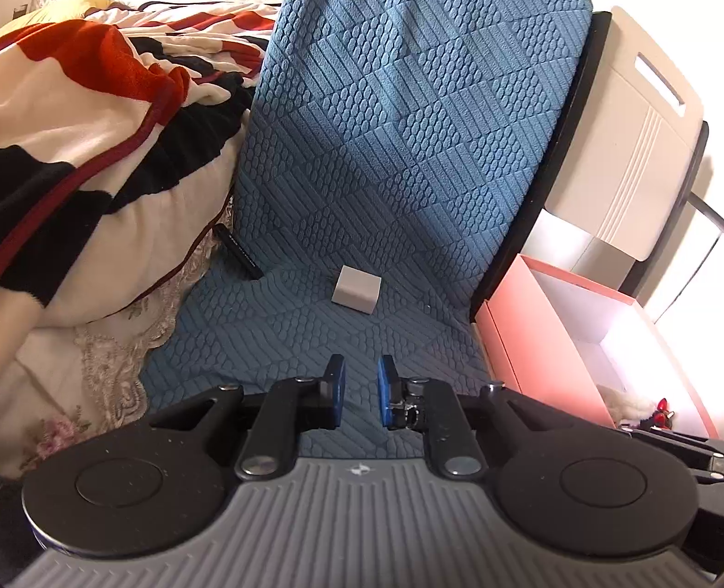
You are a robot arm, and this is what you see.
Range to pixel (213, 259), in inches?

approximately 15.5 in

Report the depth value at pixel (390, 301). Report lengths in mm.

approximately 455 mm

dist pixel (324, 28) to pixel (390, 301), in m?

approximately 0.351 m

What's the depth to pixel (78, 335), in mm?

approximately 159 mm

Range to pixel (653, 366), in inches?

approximately 16.2 in

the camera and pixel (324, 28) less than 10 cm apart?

no

